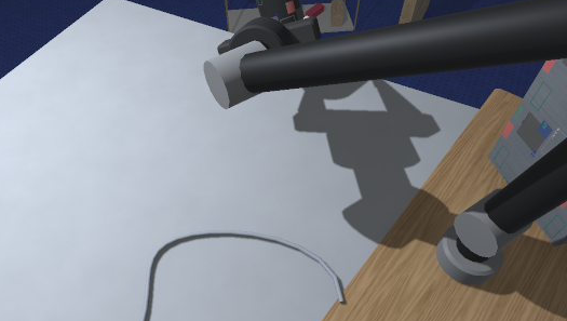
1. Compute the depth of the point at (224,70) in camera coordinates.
The point at (224,70) sits about 17.4 in away.
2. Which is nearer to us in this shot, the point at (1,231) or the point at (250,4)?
The point at (1,231), it seems.
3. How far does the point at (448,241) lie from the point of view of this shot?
I'd say 21.8 in.
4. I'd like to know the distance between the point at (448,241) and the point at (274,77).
I get 12.2 in.
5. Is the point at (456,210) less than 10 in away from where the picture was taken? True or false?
False.
